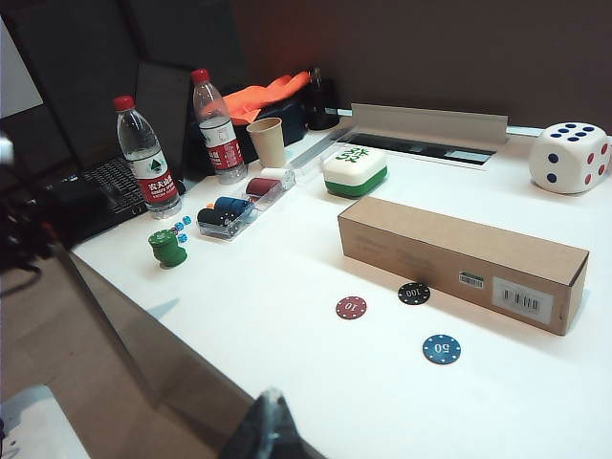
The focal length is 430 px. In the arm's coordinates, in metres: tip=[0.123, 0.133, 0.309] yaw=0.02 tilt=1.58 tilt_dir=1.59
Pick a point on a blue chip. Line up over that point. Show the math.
Blue chip: at (441, 348)
Going straight down, the gripper lands: below the image
Gap right in the image: about 0.089 m
Gap up in the image: about 0.269 m
Image right, in the arm's axes = (cos(yaw), sin(yaw)) = (cos(0.02), sin(0.02)) = (1.000, 0.020)
Image up, in the arm's axes = (-sin(yaw), cos(yaw)) = (-0.020, 1.000)
Move = gap right * image right + gap up * image up = 0.089 * (1.000, 0.020) + 0.269 * (-0.020, 1.000) = (0.084, 0.271) m
New position = tip + move = (0.123, 0.133) + (0.084, 0.271) = (0.207, 0.404) m
Length of the move = sqrt(0.084^2 + 0.271^2) = 0.284 m
Lined up before the move (within 0.02 m)? 0.284 >= 0.02, so no
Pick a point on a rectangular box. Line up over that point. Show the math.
Rectangular box: at (526, 277)
Going straight down, the gripper lands: below the image
Gap right in the image: about 0.181 m
Gap up in the image: about 0.292 m
Image right, in the arm's axes = (cos(yaw), sin(yaw)) = (cos(0.02), sin(0.02)) = (1.000, 0.020)
Image up, in the arm's axes = (-sin(yaw), cos(yaw)) = (-0.020, 1.000)
Move = gap right * image right + gap up * image up = 0.181 * (1.000, 0.020) + 0.292 * (-0.020, 1.000) = (0.175, 0.296) m
New position = tip + move = (0.123, 0.133) + (0.175, 0.296) = (0.298, 0.429) m
Length of the move = sqrt(0.175^2 + 0.296^2) = 0.344 m
Lined up before the move (within 0.02 m)? 0.344 >= 0.02, so no
